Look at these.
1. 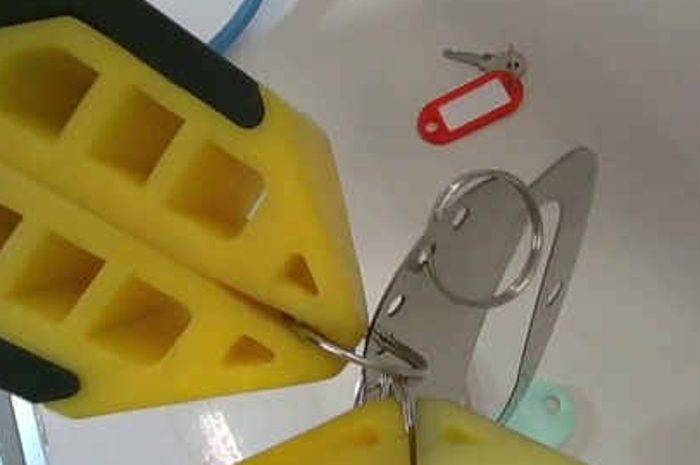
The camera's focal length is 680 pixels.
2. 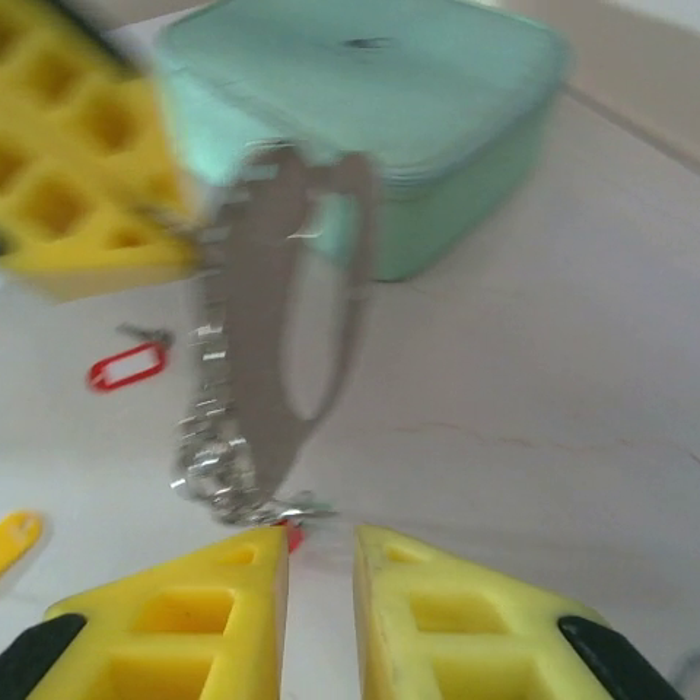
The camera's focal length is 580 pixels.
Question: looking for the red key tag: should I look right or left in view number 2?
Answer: left

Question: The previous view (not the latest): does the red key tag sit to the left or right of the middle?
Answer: right

